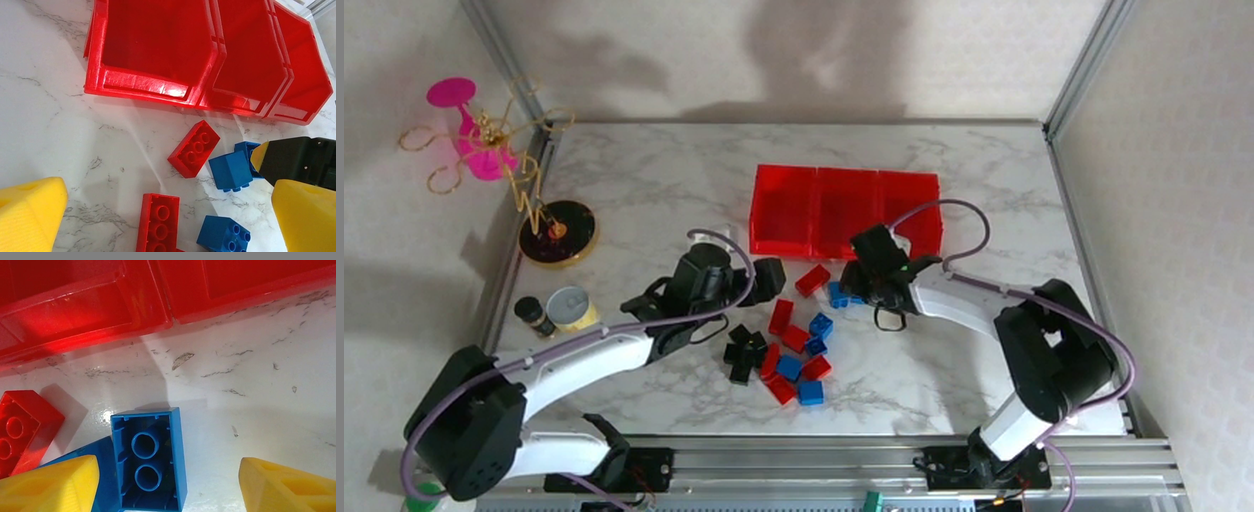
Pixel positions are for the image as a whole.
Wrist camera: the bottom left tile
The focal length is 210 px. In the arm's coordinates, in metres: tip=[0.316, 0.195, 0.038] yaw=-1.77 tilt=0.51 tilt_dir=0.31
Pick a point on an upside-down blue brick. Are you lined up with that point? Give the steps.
Upside-down blue brick: at (149, 465)
Where the gripper would land: (173, 462)
Error right in the image ~ -0.012 m
Error up in the image ~ -0.002 m
Image right, in the arm's axes = (cos(yaw), sin(yaw)) = (cos(-1.77), sin(-1.77)) = (-0.198, -0.980)
Image up, in the arm's axes = (-sin(yaw), cos(yaw)) = (0.980, -0.198)
Move = error right * image right + error up * image up = -0.012 * (-0.198, -0.980) + (-0.002) * (0.980, -0.198) = (0.000, 0.012) m
New position = tip + move = (0.316, 0.195) + (0.000, 0.012) = (0.316, 0.207) m
Distance to move = sqrt(0.000**2 + 0.012**2) = 0.012 m
Lined up (within 0.02 m)? 0.012 < 0.02, so yes
